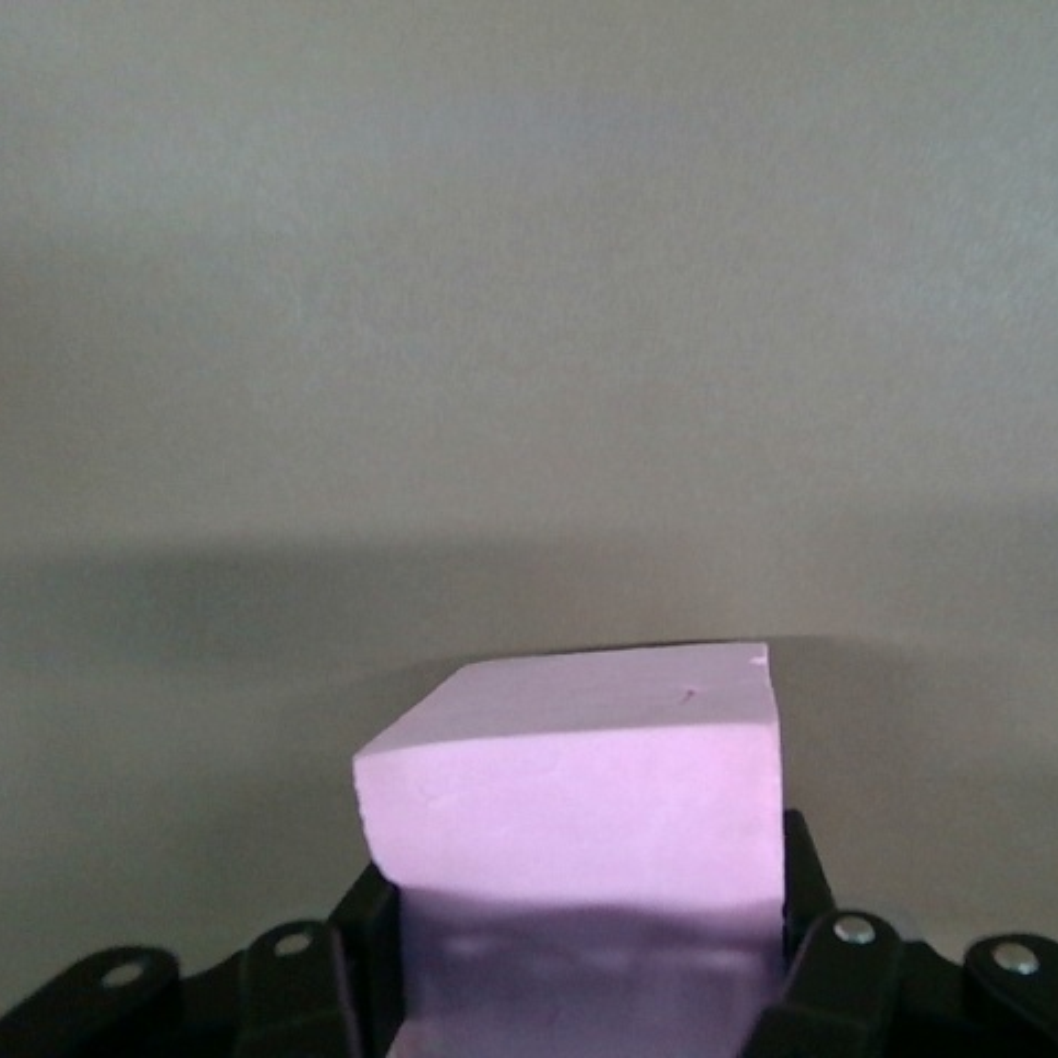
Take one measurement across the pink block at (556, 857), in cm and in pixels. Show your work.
Physical span ≈ 5.7 cm
Edge pixels: (379, 866), (780, 847)
Span in the image = √((780 - 379)² + (866 - 847)²) = 401 px
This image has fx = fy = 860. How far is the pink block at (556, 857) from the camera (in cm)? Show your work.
Depth = focal length · physical span / span in the image = 860 · 5.7 / 401 = 12.2 cm
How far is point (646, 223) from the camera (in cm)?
18.9
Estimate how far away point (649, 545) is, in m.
0.199
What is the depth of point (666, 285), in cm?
19.0
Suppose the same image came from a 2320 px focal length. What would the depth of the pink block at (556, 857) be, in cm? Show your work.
Depth = focal length · physical span / span in the image = 2320 · 5.7 / 401 = 33.0 cm
